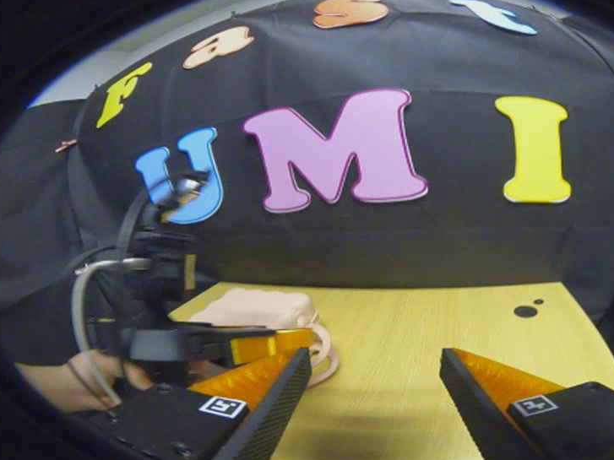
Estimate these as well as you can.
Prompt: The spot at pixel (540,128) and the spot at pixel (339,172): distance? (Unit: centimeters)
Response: 44.2 cm

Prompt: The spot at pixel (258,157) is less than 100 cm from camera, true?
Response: yes

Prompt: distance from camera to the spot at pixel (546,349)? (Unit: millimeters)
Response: 261 mm

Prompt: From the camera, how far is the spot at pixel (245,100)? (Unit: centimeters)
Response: 49.5 cm

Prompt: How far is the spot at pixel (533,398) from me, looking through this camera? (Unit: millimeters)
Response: 40 mm

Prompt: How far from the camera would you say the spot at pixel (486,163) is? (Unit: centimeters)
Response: 38.3 cm

